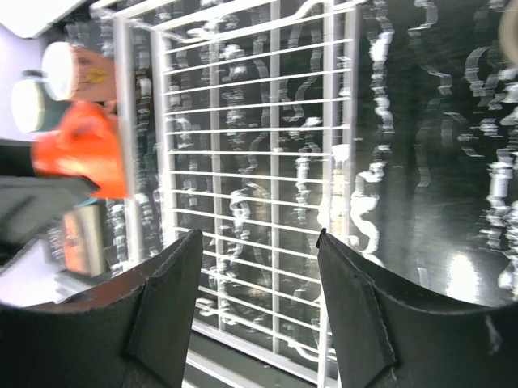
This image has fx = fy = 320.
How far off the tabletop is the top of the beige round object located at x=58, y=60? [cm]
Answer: 10.5
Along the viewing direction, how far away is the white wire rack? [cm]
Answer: 40.0
